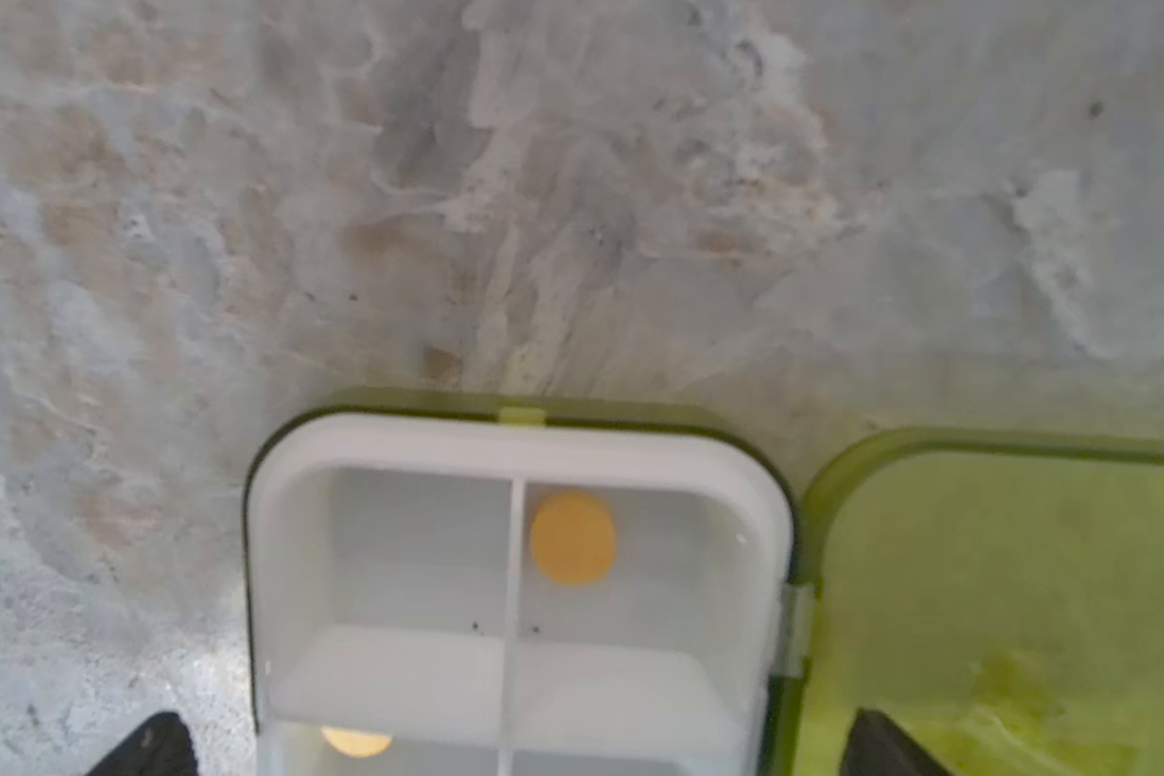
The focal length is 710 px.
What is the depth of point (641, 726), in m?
0.11
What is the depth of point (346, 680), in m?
0.11
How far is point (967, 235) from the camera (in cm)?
9.2
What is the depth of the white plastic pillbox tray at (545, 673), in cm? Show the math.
Actual size ~ 7.8 cm
Edge pixels: (256, 673), (769, 673)
Size in the image = 769 - 256 = 513 px
Distance from the camera = focal length * actual size / size in the image = 710 * 7.8 / 513 = 10.8 cm
